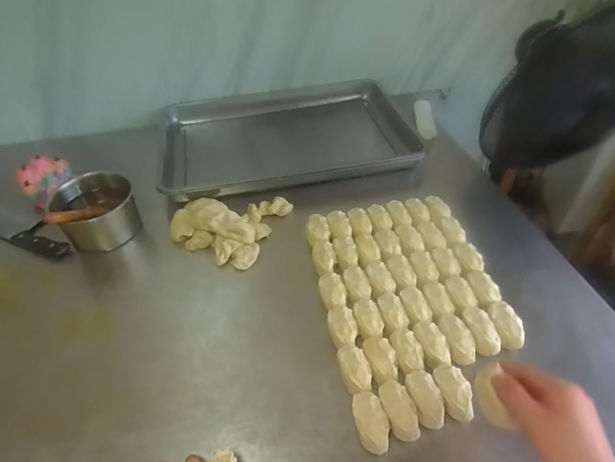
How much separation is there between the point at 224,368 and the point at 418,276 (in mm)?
349

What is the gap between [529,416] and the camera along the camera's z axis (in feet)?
1.38

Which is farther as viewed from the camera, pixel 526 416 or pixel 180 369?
pixel 180 369

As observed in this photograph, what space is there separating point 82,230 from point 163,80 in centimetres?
51.6

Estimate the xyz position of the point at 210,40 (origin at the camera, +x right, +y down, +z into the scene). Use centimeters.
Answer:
(-24.8, -48.9, 106.5)

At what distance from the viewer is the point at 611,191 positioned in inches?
52.34

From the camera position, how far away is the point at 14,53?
1.00 metres

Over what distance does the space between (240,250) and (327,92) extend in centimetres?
62.5

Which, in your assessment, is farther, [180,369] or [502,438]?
[180,369]

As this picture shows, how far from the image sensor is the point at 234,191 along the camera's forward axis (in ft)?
3.10

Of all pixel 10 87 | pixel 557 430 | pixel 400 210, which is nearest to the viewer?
pixel 557 430

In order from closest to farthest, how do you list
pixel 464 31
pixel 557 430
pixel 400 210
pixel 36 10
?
pixel 557 430 → pixel 400 210 → pixel 36 10 → pixel 464 31

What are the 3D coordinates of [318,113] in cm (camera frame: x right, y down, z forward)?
(3.4, -37.8, 133.7)

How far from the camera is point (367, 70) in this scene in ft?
3.88

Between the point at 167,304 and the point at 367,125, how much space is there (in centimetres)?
91.0

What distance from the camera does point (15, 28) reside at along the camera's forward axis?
940mm

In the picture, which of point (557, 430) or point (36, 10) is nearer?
point (557, 430)

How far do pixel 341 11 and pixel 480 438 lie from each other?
964 mm

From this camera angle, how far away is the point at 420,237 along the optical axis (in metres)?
0.77

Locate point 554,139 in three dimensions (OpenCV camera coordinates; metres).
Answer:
(0.531, -0.197, 0.894)

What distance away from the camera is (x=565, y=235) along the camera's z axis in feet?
4.84

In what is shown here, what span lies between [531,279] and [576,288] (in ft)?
0.23

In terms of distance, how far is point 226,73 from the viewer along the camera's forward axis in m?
1.15
